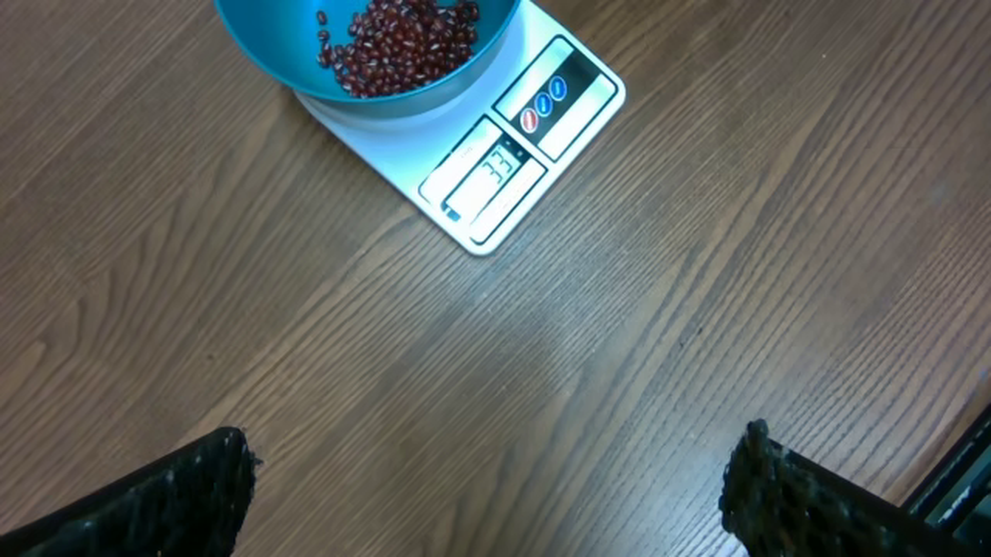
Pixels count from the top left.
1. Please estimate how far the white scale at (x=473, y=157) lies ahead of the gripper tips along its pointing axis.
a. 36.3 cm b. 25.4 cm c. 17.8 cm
b
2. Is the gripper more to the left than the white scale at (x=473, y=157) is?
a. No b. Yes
a
